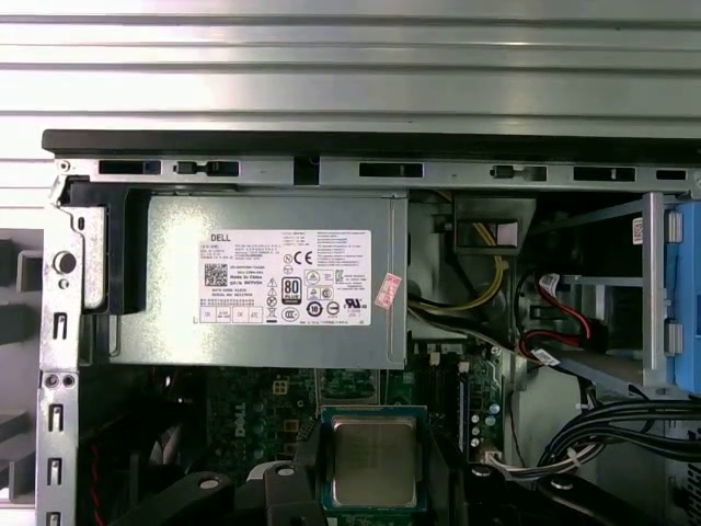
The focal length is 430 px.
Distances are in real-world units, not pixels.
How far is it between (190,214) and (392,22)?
263 millimetres

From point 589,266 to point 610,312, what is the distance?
0.394ft

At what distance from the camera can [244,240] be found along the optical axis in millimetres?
195

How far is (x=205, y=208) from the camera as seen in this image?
0.195 meters

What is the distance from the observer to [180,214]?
0.195 metres

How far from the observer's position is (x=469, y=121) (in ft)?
1.165

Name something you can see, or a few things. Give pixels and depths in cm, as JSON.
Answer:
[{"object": "grey power supply", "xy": [264, 279], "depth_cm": 19.4}]

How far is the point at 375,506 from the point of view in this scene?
15.1 centimetres

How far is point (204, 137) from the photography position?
0.592ft

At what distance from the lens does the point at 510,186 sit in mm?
186

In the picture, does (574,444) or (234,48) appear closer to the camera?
(574,444)

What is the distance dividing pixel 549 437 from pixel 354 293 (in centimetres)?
25.3

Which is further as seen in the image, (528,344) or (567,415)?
(567,415)

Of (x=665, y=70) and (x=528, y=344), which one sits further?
(x=665, y=70)

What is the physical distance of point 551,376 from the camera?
34.7cm

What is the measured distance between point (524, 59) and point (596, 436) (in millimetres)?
293

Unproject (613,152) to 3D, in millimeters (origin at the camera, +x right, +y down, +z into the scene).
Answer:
(112, -49, 183)

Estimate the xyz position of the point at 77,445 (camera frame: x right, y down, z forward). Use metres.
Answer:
(-0.115, 0.074, 0.179)
